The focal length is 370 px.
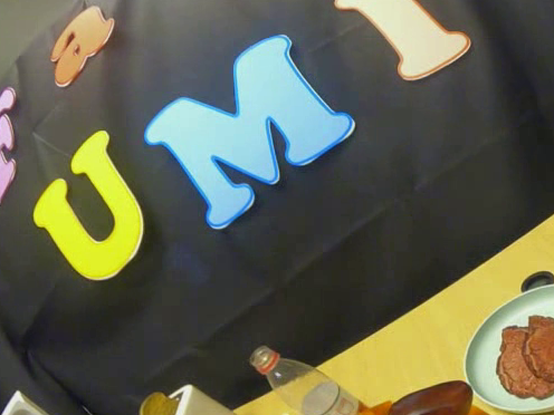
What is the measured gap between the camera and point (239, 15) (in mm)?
722

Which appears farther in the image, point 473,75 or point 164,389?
point 164,389

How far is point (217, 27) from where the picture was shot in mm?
734

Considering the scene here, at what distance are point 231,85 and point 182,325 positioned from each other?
617mm

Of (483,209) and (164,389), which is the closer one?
(483,209)

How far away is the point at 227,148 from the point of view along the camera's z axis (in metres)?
0.752

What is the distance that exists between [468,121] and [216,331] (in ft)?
2.513

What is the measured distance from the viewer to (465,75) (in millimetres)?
616

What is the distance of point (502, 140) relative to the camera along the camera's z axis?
0.610 metres

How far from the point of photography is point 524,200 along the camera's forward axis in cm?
61.2

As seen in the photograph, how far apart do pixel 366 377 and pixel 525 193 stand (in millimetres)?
523

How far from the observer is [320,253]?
0.736 m

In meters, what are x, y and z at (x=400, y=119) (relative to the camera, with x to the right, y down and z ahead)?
(0.228, -0.199, 0.663)

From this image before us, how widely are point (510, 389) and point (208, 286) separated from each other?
25.82 inches

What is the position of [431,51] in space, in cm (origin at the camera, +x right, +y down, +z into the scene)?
(27.7, -37.1, 62.8)

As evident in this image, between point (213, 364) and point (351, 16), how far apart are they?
0.954 m

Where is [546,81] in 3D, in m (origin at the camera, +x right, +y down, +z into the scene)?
(0.492, -0.310, 0.531)

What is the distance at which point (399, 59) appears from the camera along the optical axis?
0.650 metres

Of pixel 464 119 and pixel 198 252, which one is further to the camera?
pixel 198 252

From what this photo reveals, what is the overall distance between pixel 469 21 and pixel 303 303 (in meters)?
0.778

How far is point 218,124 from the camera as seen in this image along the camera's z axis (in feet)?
2.458
